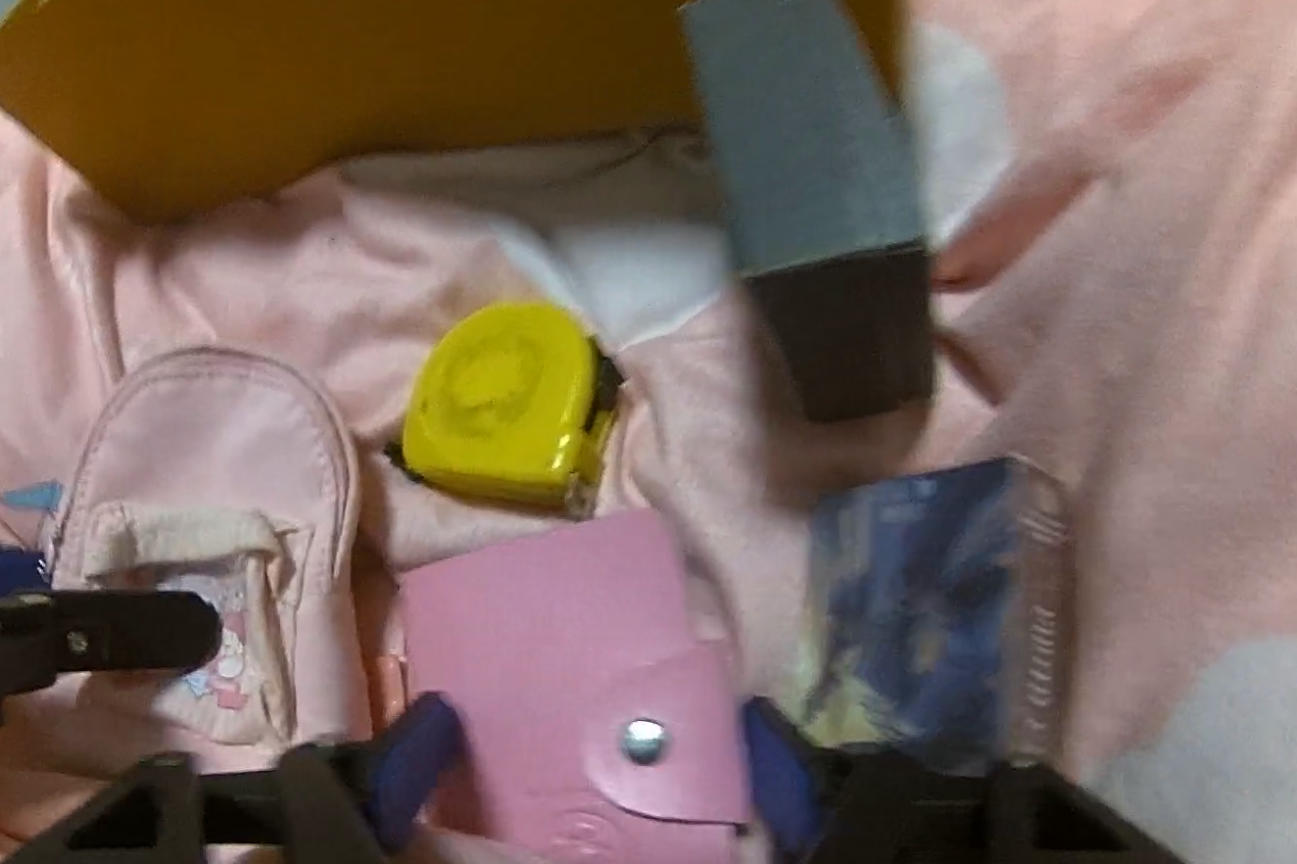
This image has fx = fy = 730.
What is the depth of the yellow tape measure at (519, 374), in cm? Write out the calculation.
Real span ≈ 5.4 cm
Edges: (487, 504), (538, 300)
Span in the image = √((538 - 487)² + (504 - 300)²) = 210 px
Depth = focal length · real span / span in the image = 730 · 5.4 / 210 = 18.8 cm
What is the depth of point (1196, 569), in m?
0.086
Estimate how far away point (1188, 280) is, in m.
0.085
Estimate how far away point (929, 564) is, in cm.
13.3
